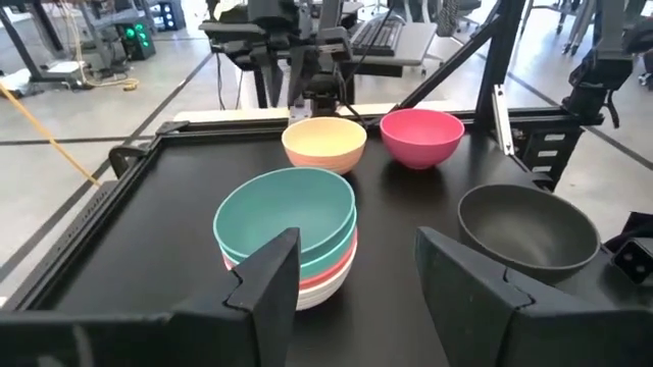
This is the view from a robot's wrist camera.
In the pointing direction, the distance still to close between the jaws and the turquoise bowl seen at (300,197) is 29.3 centimeters.
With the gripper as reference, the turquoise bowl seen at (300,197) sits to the left.
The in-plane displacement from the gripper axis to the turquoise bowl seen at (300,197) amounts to 4.7 centimeters to the left and 10.0 centimeters down.
